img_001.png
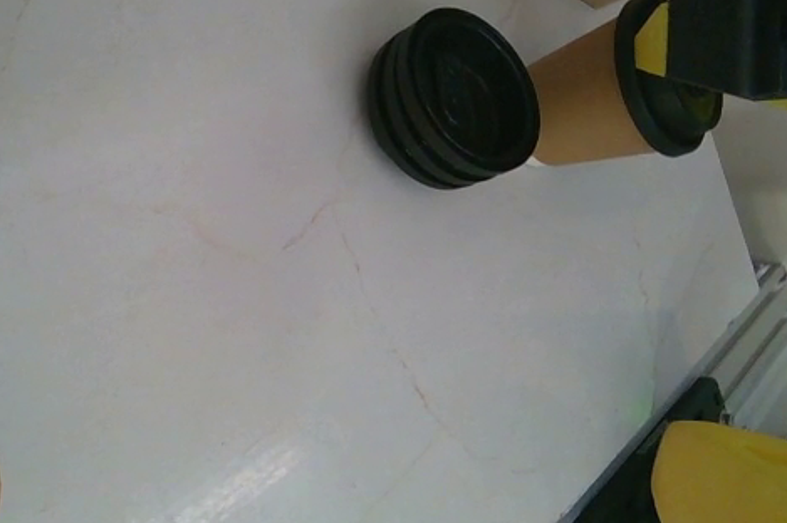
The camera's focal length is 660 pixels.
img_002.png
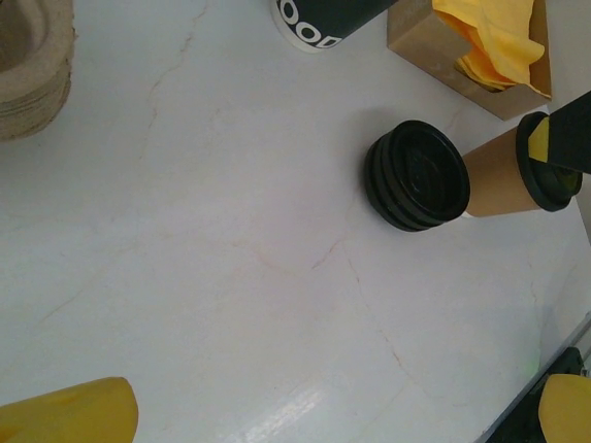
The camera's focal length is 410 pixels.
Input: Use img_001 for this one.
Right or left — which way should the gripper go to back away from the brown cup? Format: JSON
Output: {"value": "left"}
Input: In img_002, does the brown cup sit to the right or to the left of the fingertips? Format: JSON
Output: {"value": "right"}
